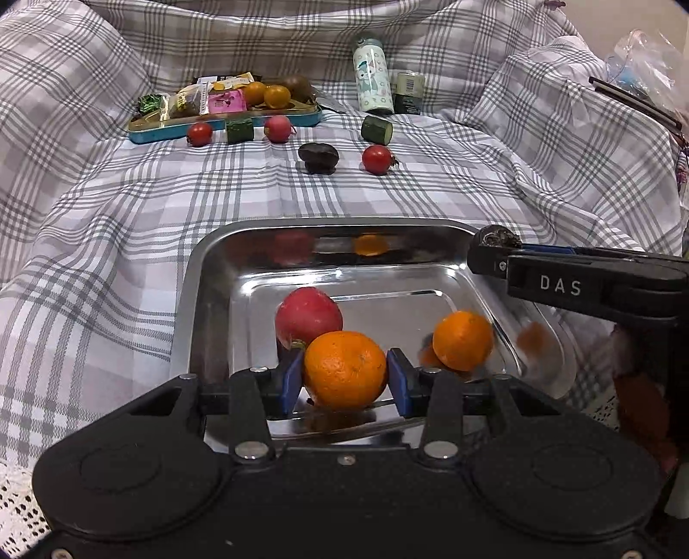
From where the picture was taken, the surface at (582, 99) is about 13.0 in away.
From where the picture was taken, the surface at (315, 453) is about 2.4 in away.
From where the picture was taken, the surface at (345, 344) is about 5.5 in away.
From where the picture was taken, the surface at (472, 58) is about 19.9 in away.
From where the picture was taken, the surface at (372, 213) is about 11.5 in away.
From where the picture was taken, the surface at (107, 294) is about 6.2 in away.
